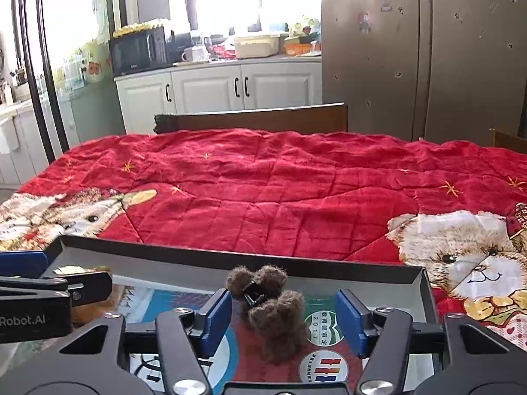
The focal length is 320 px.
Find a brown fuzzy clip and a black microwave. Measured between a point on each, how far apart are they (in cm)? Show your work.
Brown fuzzy clip: at (271, 310), depth ≈ 17.1 cm
Black microwave: at (147, 49), depth ≈ 162.2 cm
Gap across the image ≈ 135.4 cm
Depth gap = 162.2 - 17.1 = 145.1 cm
Total distance = sqrt(gap across the image^2 + depth gap^2) = sqrt(135.4^2 + 145.1^2) = 198.5 cm
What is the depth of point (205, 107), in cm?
175.3
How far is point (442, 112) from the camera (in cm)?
116.6
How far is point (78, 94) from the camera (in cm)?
163.4
